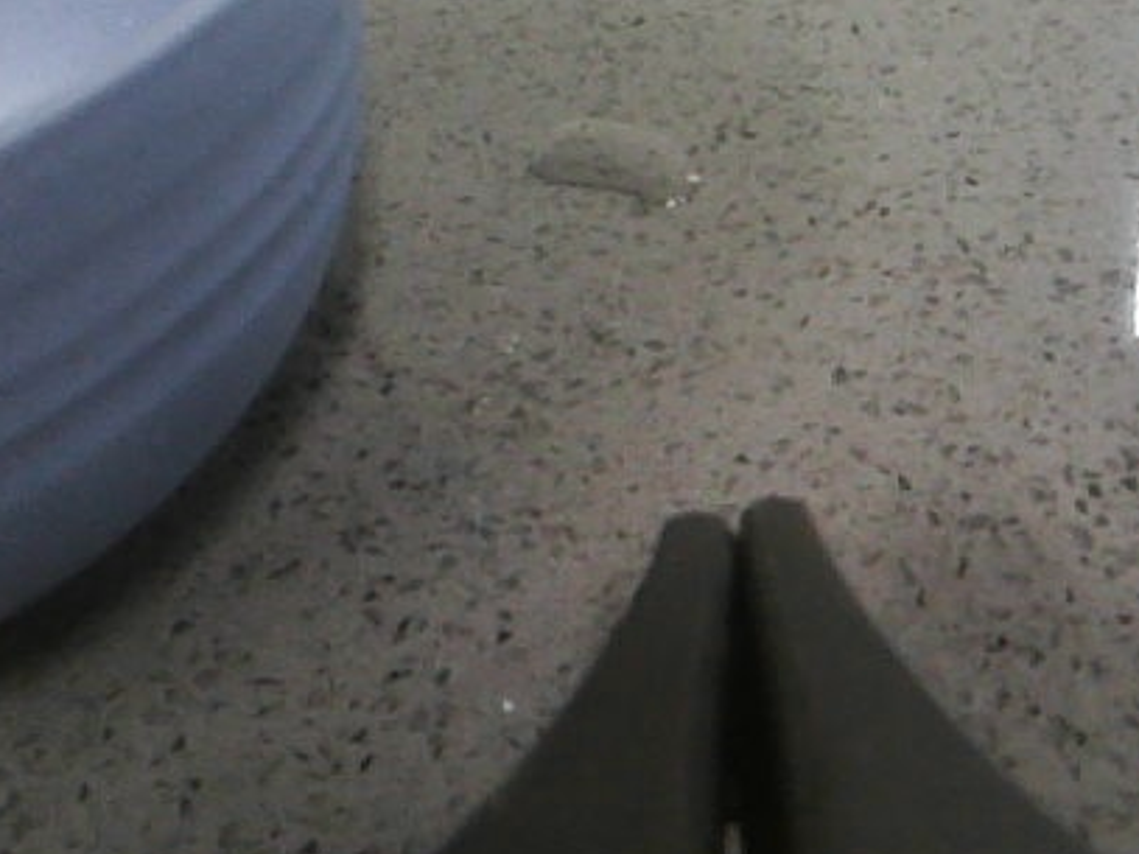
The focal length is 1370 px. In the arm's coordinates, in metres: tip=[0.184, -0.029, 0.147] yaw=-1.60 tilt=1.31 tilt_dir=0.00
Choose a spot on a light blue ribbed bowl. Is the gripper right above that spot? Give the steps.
Light blue ribbed bowl: at (32, 155)
Where the gripper would land: (788, 812)
Offset right in the image ≈ -0.049 m
Offset up in the image ≈ 0.015 m
Image right, in the arm's axes = (cos(yaw), sin(yaw)) = (cos(-1.60), sin(-1.60)) = (-0.029, -1.000)
Image up, in the arm's axes = (-sin(yaw), cos(yaw)) = (1.000, -0.029)
Move = offset right · image right + offset up · image up = -0.049 · (-0.029, -1.000) + 0.015 · (1.000, -0.029) = (0.016, 0.049) m
New position = tip + move = (0.184, -0.029) + (0.016, 0.049) = (0.200, 0.020) m
Distance to move = √(0.016² + 0.049²) = 0.052 m
Lined up (within 0.02 m)? 0.052 ≥ 0.02, so no
